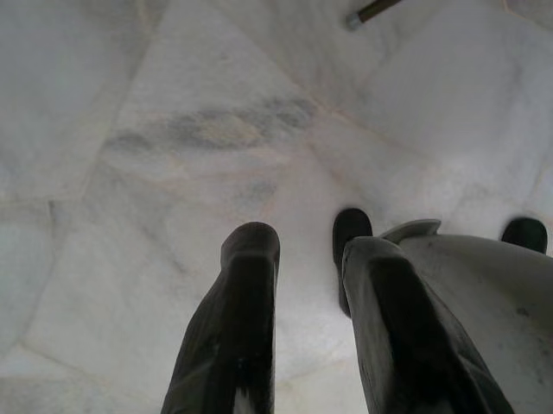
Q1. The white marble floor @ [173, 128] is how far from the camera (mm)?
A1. 635 mm.

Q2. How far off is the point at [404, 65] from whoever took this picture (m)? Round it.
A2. 0.61 m.

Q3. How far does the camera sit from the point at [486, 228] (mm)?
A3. 631 mm.

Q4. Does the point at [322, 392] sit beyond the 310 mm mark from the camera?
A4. Yes.

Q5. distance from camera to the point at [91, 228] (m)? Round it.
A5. 0.65 m.

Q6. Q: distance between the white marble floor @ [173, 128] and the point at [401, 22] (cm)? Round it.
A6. 44 cm.

